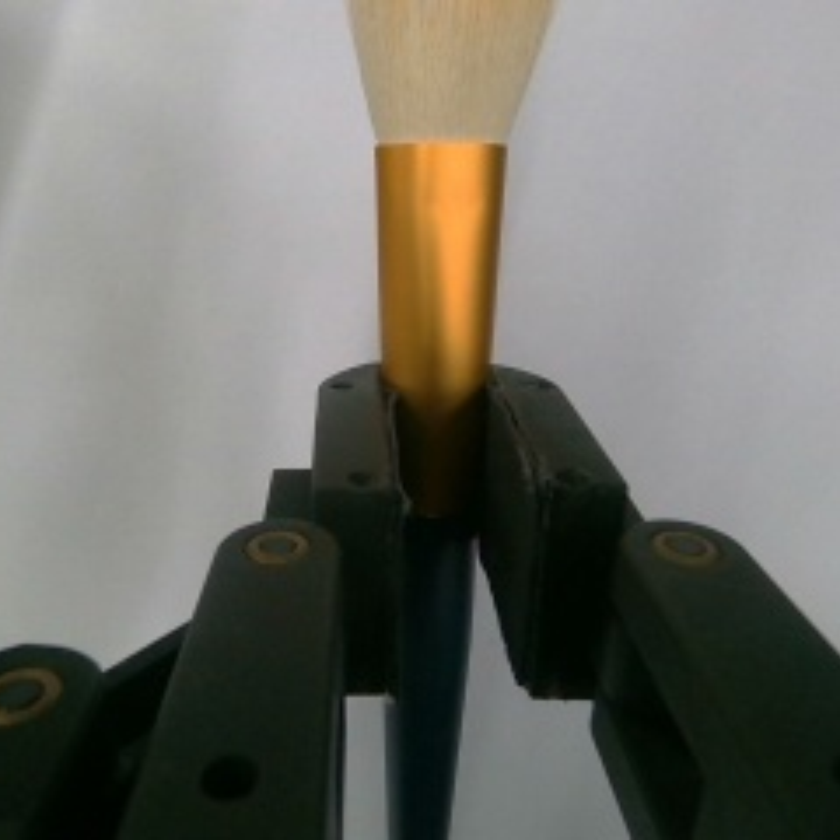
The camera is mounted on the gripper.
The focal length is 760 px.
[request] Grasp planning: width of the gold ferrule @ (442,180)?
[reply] 1.2 cm
